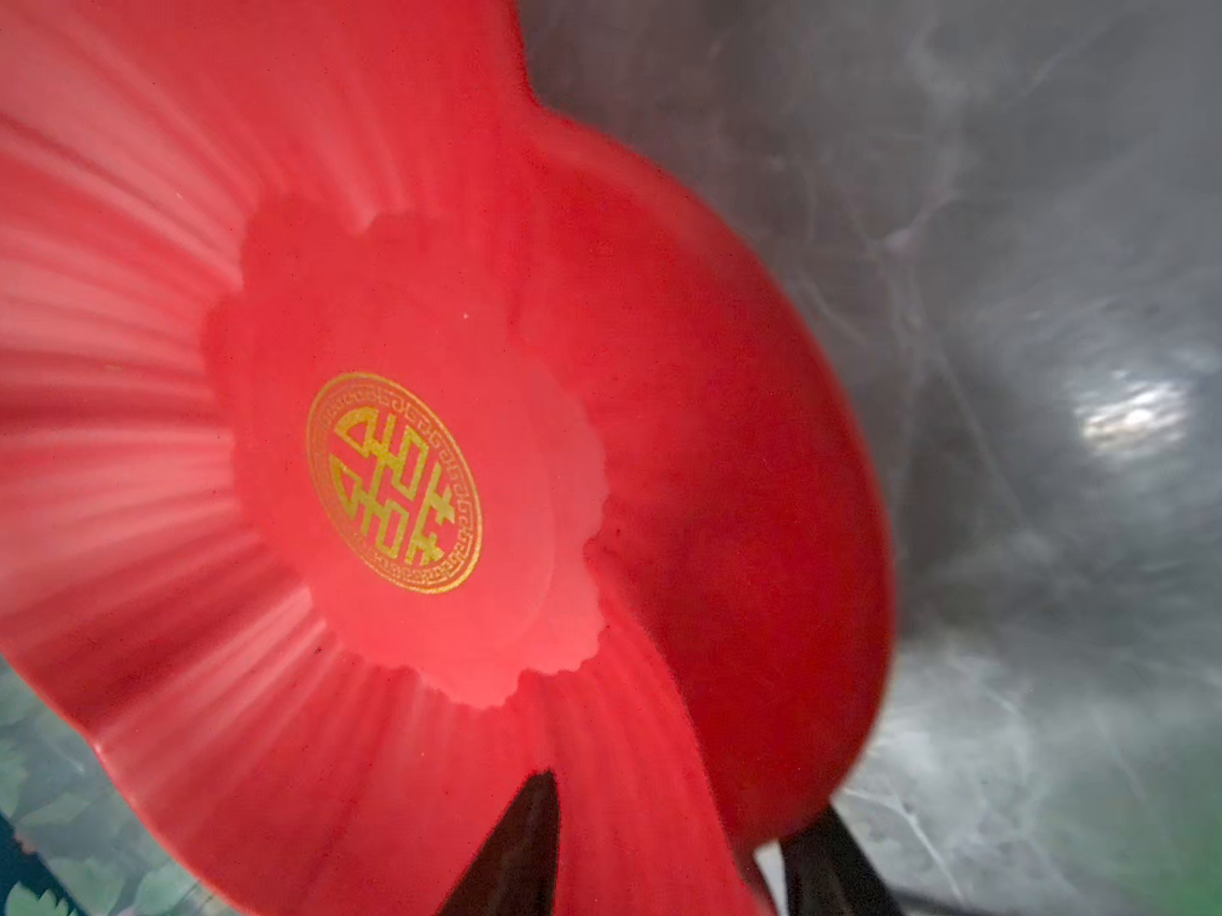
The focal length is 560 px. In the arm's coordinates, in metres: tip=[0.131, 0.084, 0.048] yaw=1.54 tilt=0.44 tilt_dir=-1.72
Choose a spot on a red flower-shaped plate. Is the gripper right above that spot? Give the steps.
Red flower-shaped plate: pixel (370, 424)
Spot straight below the gripper: (728, 648)
Error right in the image ≈ -0.103 m
Error up in the image ≈ 0.037 m
Image right, in the arm's axes = (cos(yaw), sin(yaw)) = (cos(1.54), sin(1.54)) = (0.031, 1.000)
Image up, in the arm's axes = (-sin(yaw), cos(yaw)) = (-1.000, 0.031)
Move = error right · image right + error up · image up = -0.103 · (0.031, 1.000) + 0.037 · (-1.000, 0.031) = (-0.040, -0.102) m
New position = tip + move = (0.131, 0.084) + (-0.040, -0.102) = (0.091, -0.018) m
Distance to move = √((-0.040)² + (-0.102)²) = 0.110 m
Lined up (within 0.02 m)? 0.110 ≥ 0.02, so no
